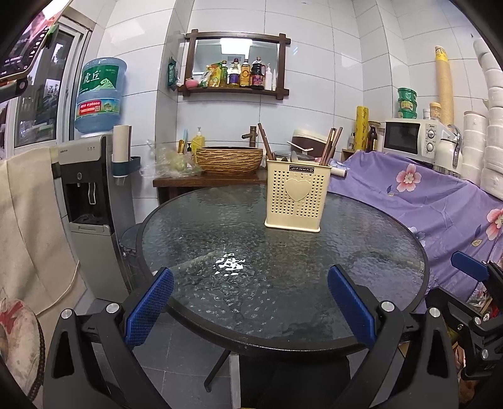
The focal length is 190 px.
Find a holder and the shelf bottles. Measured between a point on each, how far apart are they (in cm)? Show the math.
Holder: pixel (297, 197), depth ≈ 41.3 cm
Shelf bottles: pixel (245, 75), depth ≈ 106.1 cm
Offset across the image ≈ 89.1 cm
Depth offset = 106.1 - 41.3 = 64.8 cm
Straight-line distance = sqrt(offset across the image^2 + depth offset^2) = sqrt(89.1^2 + 64.8^2) = 110.2 cm
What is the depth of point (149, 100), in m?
0.79
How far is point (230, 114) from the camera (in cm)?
122.9
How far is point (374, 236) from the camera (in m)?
0.42
